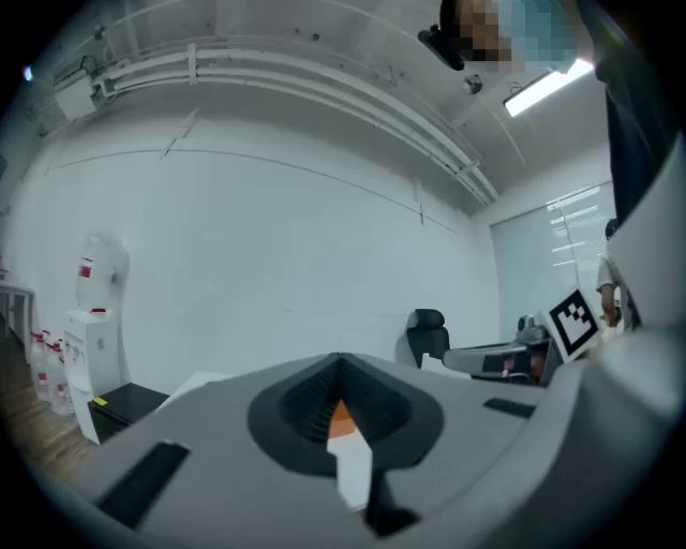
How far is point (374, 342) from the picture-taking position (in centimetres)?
111.5

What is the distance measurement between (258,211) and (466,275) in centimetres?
248.4

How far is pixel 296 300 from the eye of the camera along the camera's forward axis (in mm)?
947

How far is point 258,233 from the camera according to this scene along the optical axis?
0.921 meters

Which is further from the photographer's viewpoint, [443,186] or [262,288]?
[443,186]

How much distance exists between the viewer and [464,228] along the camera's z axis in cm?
213.1

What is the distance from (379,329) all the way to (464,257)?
1.781 meters

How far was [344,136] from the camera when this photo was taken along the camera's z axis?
55.81 inches

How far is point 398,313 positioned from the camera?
1.252 m

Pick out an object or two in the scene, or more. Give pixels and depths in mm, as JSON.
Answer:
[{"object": "orange box", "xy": [341, 419], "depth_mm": 385}]

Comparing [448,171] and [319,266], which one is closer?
[319,266]

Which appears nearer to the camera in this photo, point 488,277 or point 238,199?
point 238,199

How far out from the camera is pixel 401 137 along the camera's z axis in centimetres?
127.2

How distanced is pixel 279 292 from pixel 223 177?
882 millimetres

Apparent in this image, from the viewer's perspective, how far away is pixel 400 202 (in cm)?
152.7

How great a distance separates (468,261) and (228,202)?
2832 mm

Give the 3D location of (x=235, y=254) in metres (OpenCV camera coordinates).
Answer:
(-0.608, -0.115, 0.843)

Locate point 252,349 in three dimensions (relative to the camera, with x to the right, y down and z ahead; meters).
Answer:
(-0.487, 0.416, 0.792)
